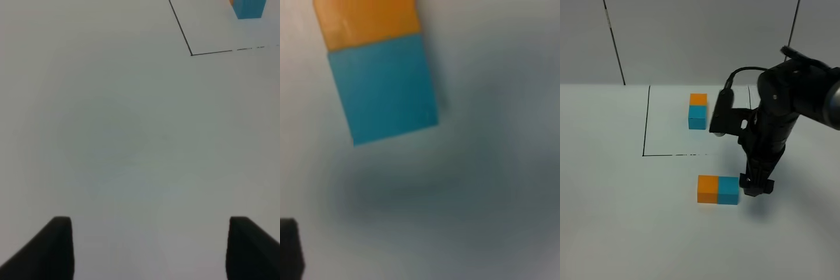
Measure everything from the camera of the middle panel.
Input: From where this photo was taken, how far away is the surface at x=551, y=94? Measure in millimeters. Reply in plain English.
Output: The surface at x=551, y=94 lies at roughly 209mm from the camera.
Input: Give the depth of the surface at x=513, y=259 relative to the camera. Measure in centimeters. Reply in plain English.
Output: The distance from the camera to the surface at x=513, y=259 is 23.2cm.
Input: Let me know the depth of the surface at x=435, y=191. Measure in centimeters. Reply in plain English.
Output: The z-distance from the camera to the surface at x=435, y=191 is 21.2cm.
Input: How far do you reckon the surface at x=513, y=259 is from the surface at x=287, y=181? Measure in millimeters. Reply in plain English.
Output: The surface at x=287, y=181 lies at a distance from the surface at x=513, y=259 of about 148mm.
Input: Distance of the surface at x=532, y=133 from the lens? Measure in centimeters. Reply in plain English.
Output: In this image, the depth of the surface at x=532, y=133 is roughly 21.3cm.
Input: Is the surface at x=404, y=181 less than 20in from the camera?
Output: Yes.
